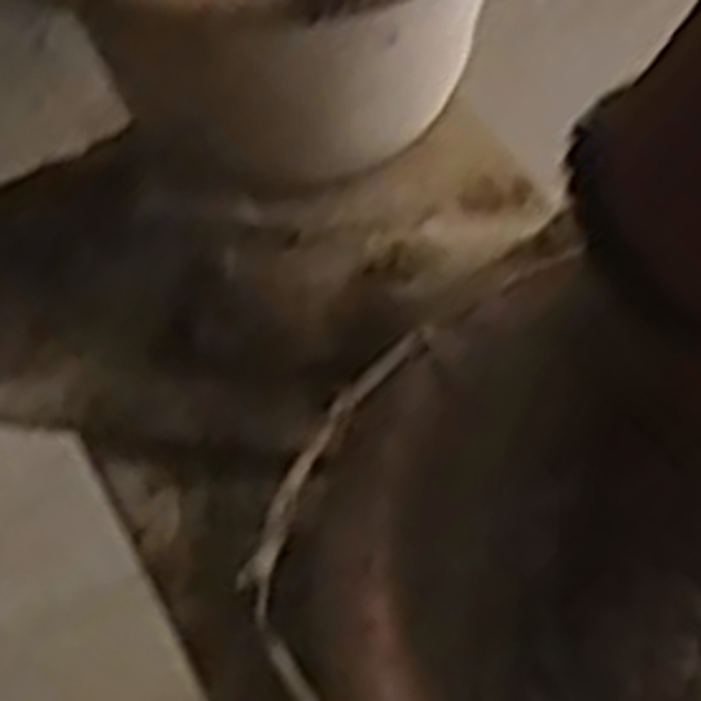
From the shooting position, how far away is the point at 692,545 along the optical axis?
20.09 inches

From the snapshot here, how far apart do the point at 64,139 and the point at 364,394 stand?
0.487 m

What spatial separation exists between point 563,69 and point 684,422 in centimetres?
65.1

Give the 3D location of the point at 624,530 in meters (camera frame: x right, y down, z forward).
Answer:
(0.081, 0.053, 0.510)

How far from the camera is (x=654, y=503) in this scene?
0.511m

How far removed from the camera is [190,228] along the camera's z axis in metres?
0.748

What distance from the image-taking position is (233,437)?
66.4 centimetres

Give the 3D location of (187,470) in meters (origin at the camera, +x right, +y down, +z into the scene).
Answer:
(-0.063, 0.046, 0.674)

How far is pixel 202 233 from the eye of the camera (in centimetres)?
74.7

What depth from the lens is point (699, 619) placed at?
1.664 feet

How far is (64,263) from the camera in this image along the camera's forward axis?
2.346ft

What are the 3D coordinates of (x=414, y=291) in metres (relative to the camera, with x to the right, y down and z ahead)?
(0.024, -0.022, 0.639)

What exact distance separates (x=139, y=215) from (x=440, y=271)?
14.9cm

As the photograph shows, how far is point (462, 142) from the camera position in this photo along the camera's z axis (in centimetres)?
76.0

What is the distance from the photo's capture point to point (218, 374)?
0.683 m
